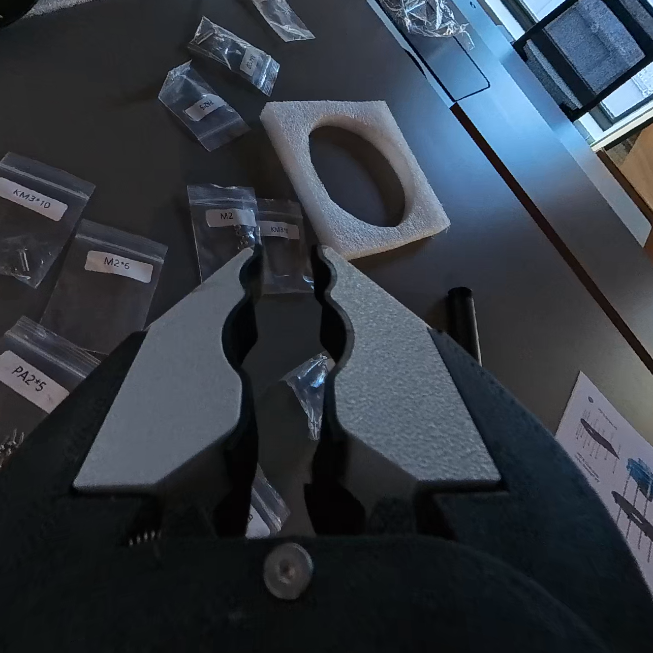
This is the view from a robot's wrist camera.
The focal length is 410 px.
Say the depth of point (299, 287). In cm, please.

24.0 cm

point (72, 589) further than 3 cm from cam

yes

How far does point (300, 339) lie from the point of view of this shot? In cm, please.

23.1 cm

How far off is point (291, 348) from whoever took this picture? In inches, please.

8.9 in

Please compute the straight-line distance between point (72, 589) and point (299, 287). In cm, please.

19.9 cm

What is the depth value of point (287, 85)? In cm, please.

29.0 cm

